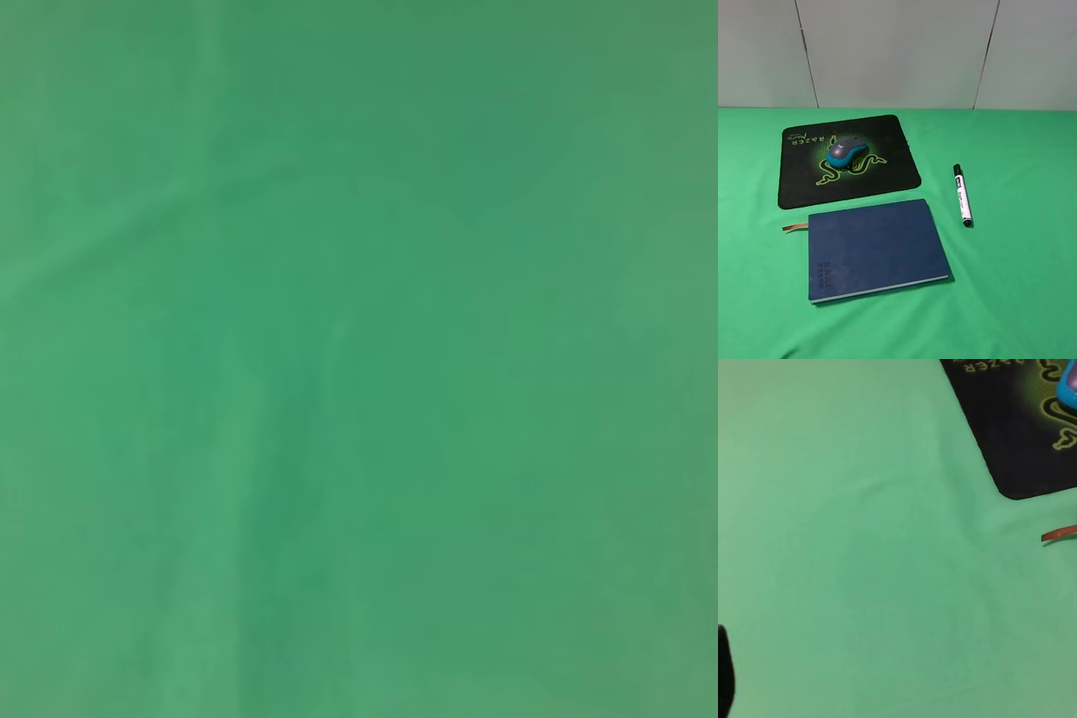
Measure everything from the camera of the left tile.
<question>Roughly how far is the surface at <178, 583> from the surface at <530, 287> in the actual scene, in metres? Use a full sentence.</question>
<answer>In the real scene, the surface at <178, 583> and the surface at <530, 287> are separated by 0.180 metres, point to point.</answer>
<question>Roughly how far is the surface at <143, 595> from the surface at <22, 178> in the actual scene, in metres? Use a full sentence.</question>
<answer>In the real scene, the surface at <143, 595> and the surface at <22, 178> are separated by 0.202 metres, point to point.</answer>
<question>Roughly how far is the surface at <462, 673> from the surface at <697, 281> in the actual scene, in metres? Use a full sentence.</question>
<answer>In the real scene, the surface at <462, 673> and the surface at <697, 281> are separated by 0.192 metres, point to point.</answer>
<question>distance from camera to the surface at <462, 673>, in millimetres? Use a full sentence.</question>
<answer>Looking through the camera, the surface at <462, 673> is about 381 millimetres away.</answer>
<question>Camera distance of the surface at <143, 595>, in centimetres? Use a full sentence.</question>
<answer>The surface at <143, 595> has a depth from the camera of 38.9 centimetres.</answer>
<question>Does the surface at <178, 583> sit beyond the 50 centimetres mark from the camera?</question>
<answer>no</answer>
